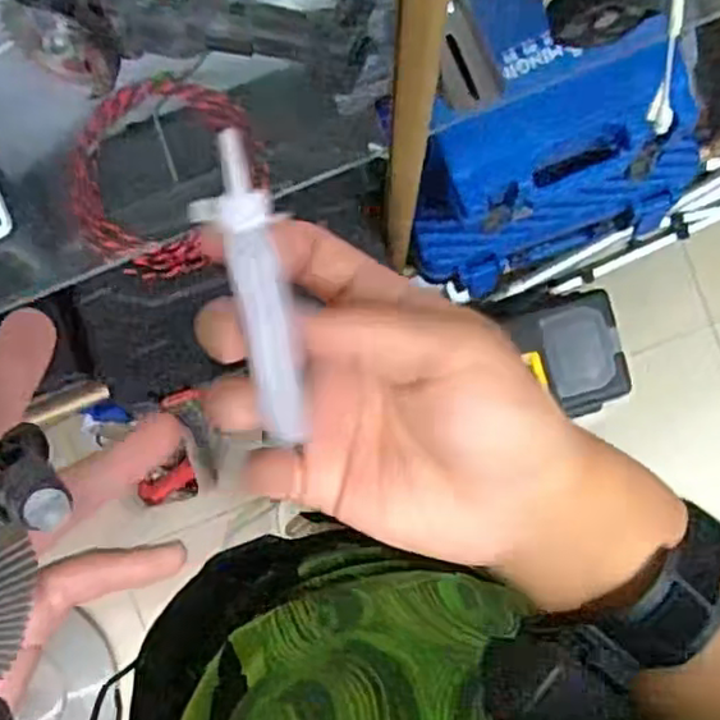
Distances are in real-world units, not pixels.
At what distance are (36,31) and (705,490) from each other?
1419mm

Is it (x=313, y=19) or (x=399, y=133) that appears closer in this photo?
(x=399, y=133)

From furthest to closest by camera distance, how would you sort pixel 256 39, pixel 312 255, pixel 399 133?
pixel 256 39 > pixel 399 133 > pixel 312 255

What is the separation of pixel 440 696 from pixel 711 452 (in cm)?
143.5

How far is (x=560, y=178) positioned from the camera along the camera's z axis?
105.8 cm

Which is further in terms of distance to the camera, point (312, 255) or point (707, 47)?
point (707, 47)

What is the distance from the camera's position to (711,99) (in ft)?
3.763

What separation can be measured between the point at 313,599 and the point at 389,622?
0.052 m

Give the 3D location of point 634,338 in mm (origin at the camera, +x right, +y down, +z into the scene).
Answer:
(527, -30, 1547)

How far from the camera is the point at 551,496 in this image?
0.870 feet

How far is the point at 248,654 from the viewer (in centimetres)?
36.9

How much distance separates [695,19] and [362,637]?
106.7 centimetres

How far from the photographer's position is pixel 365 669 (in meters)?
0.326

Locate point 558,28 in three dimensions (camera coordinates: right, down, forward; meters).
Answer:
(0.178, -0.289, 0.779)

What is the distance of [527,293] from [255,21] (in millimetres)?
805

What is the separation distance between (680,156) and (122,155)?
732 millimetres

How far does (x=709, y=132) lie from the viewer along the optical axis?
1.166 m

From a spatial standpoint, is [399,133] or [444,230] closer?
[399,133]

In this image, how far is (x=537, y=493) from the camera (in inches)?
10.41

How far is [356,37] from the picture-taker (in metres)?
0.808

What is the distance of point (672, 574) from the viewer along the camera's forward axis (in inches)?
10.47

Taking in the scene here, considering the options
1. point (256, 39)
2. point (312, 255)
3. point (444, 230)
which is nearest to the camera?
point (312, 255)

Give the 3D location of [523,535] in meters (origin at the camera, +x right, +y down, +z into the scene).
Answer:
(0.057, 0.062, 0.269)
